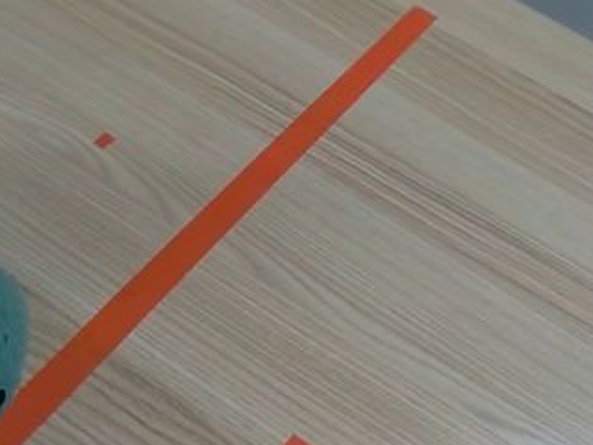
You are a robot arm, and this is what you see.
[request] How far back from the lens is the spot at (186, 314) (inches)?
[reply] 14.8 inches
[request] For this image, determine the depth of the spot at (454, 230). Use inches.
[reply] 16.6 inches
[request] Camera distance of the spot at (249, 67) (inches)?
[reply] 18.9 inches
[request] What's the camera depth reading for the spot at (199, 330) (inches)?
[reply] 14.6 inches
